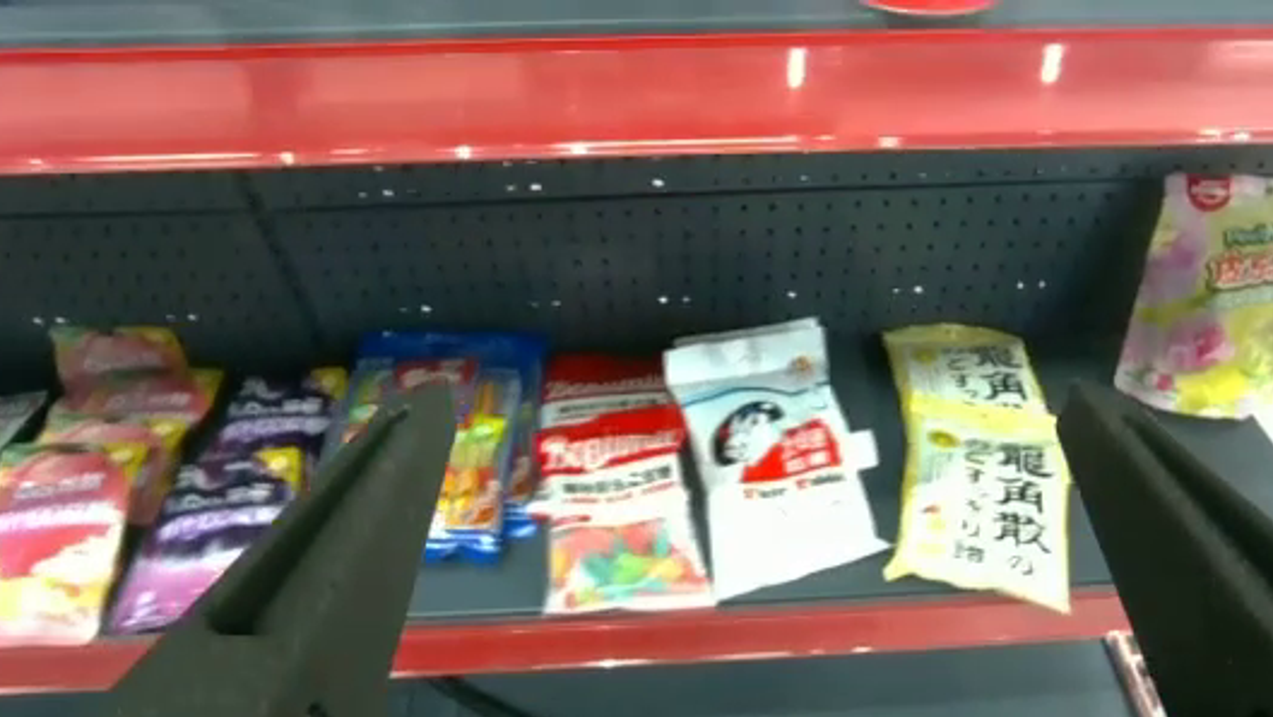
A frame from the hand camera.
Width of the yellow pouch at (985, 458) greater than 23 cm? Write 1 for yes and 0 for no.
0
Need depth of the white pouch at (756, 446) from the camera. Tell me briefly.
Around 64.2 cm.
Any idea how far the white pouch at (756, 446) is from the yellow pouch at (985, 458)? Answer in a sentence.
The distance is about 19.2 cm.
